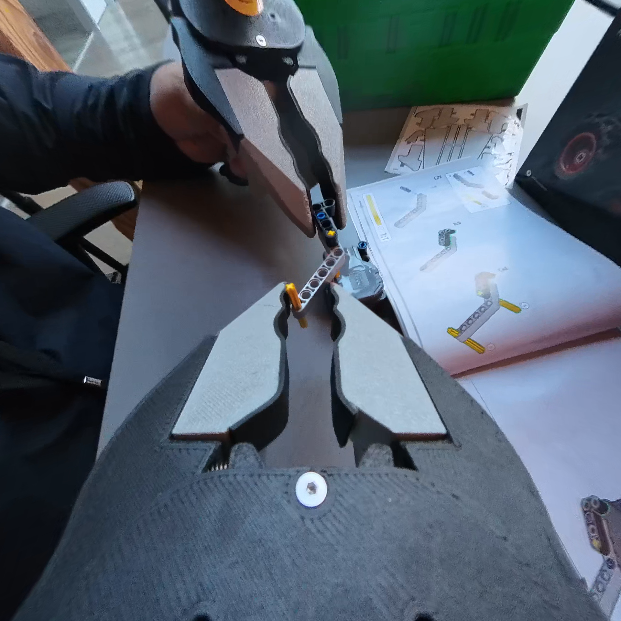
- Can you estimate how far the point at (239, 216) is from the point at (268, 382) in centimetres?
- Roughly 22.6 cm
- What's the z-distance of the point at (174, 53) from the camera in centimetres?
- Roughly 45.8 cm
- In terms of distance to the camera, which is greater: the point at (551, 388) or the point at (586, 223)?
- The point at (586, 223)
